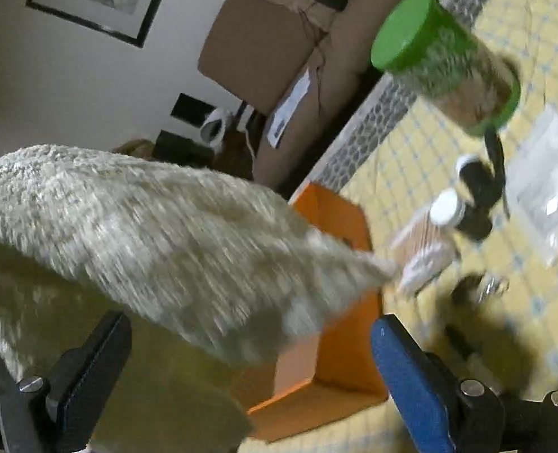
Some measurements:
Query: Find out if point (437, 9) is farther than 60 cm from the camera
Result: nope
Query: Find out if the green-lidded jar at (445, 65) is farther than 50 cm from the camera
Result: nope
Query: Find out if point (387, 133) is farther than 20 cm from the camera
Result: yep
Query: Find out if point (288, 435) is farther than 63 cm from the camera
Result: nope
